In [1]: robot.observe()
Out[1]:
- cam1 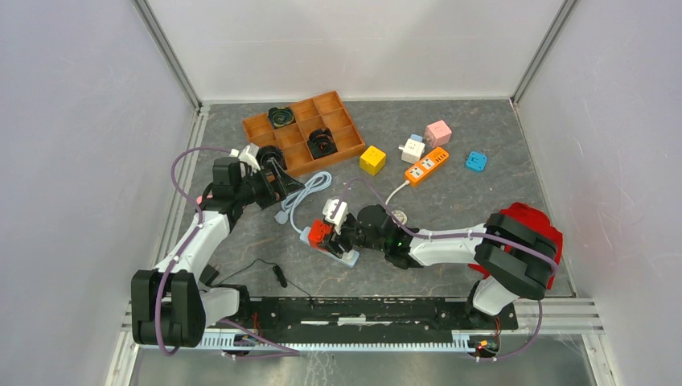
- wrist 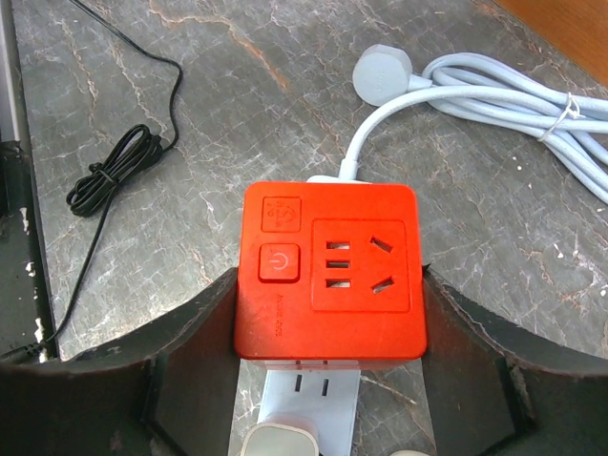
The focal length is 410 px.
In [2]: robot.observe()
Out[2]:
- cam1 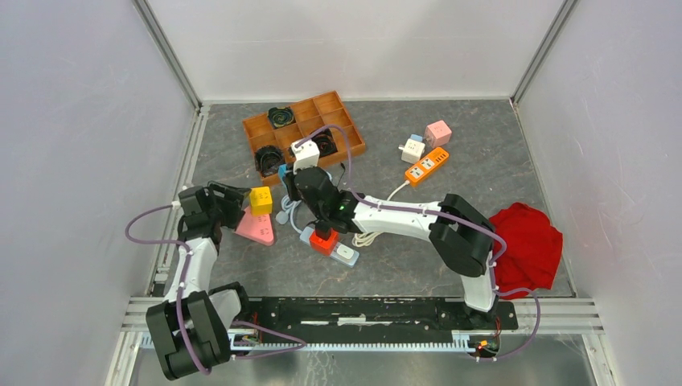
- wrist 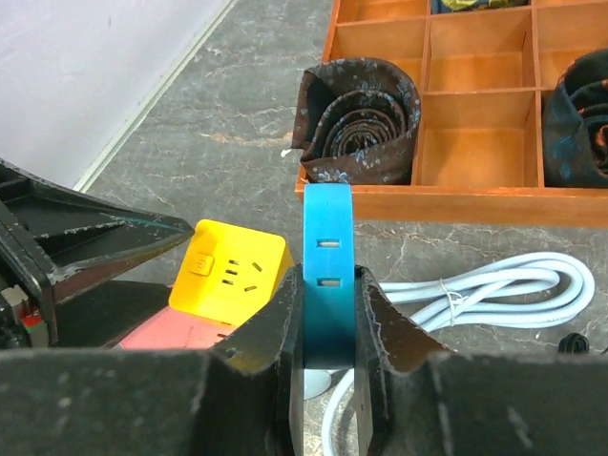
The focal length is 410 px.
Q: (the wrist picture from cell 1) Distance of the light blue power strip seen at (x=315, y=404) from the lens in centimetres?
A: 19.0 cm.
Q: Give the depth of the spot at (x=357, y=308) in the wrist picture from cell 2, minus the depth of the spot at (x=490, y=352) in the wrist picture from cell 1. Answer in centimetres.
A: 2.9 cm.
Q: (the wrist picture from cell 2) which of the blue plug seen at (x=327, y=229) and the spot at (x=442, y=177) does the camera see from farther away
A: The spot at (x=442, y=177).
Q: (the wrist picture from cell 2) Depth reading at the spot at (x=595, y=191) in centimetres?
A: 24.5 cm.
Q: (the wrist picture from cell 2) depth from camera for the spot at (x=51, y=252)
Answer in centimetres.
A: 20.1 cm.
